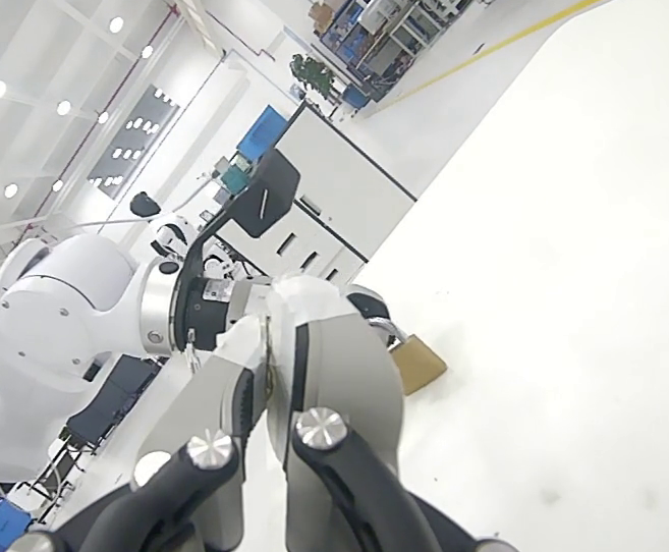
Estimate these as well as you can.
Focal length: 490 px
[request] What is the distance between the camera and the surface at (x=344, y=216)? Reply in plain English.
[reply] Along the camera's viewing axis, the surface at (x=344, y=216) is 2.71 m out.
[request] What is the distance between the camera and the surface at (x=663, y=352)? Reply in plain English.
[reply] Along the camera's viewing axis, the surface at (x=663, y=352) is 0.23 m out.
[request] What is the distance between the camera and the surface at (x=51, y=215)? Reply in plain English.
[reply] Along the camera's viewing axis, the surface at (x=51, y=215) is 5.91 m out.
